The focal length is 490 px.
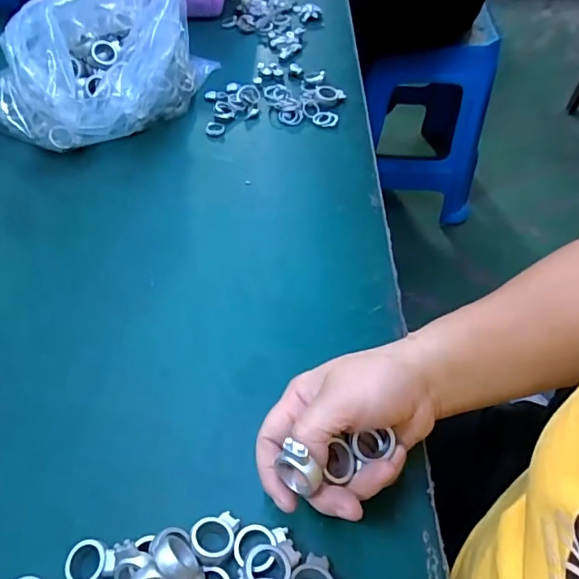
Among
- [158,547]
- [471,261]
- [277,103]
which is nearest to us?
[158,547]

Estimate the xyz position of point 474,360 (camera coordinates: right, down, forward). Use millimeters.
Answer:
(110, 43, 301)

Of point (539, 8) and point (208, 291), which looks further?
point (539, 8)

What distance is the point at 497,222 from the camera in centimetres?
149.1

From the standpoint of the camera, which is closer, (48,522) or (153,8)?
(48,522)

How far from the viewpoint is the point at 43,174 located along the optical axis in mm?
495

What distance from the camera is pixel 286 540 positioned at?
0.29 m

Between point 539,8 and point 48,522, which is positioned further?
point 539,8

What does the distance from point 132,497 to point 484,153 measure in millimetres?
1560

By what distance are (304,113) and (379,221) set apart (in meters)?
0.17

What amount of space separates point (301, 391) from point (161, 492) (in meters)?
0.12

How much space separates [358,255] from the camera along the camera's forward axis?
44.8 cm

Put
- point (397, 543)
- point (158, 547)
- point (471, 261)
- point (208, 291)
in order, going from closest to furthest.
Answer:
point (158, 547)
point (397, 543)
point (208, 291)
point (471, 261)

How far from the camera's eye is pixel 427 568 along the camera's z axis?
295mm

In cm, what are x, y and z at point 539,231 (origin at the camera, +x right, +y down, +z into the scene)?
(72.4, -16.7, 149.2)

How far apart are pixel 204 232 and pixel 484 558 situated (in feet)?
1.09

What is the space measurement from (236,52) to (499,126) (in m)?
1.26

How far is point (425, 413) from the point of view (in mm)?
295

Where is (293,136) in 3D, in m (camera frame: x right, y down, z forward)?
(0.003, -0.168, 0.549)

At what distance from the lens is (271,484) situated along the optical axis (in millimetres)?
269

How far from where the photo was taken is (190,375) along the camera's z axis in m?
0.37

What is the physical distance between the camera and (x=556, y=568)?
22.0 centimetres

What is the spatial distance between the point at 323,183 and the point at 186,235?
0.482ft
